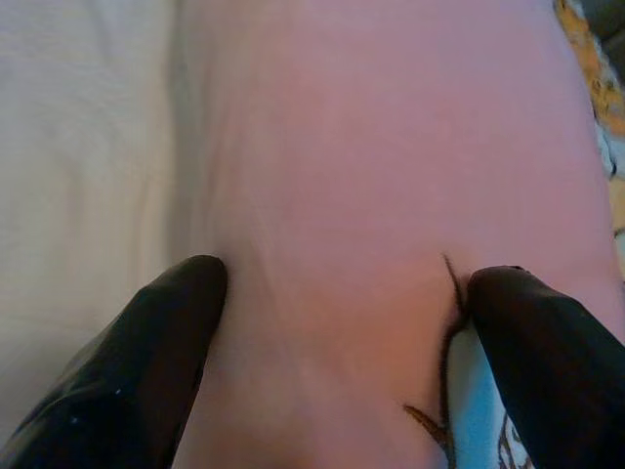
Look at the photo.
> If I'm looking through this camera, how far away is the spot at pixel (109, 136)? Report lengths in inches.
7.2 in
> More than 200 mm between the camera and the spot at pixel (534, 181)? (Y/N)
N
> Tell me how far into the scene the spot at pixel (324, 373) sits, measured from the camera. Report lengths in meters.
0.085 m
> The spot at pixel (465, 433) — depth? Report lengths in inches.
3.4 in
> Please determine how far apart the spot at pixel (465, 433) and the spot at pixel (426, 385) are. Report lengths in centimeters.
1.3 cm
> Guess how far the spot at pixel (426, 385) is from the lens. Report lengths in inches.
3.5 in
